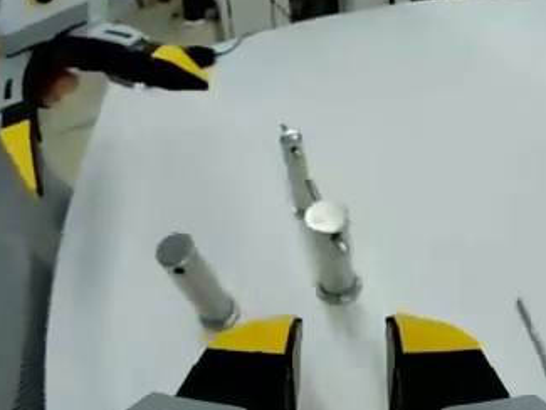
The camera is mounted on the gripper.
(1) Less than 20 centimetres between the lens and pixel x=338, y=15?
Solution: no
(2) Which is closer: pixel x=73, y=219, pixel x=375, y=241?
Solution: pixel x=375, y=241
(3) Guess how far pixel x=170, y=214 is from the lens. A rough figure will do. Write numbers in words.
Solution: twenty-eight centimetres
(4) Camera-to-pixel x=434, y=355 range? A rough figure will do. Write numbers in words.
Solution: eight centimetres
